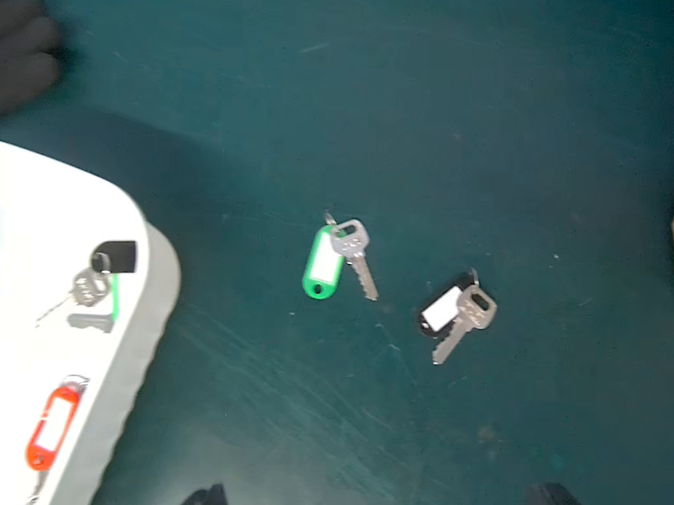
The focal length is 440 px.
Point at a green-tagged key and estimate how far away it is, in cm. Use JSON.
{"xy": [322, 274], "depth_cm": 29.8}
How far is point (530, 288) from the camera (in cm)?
29.3
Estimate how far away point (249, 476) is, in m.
0.277
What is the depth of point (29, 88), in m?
0.320
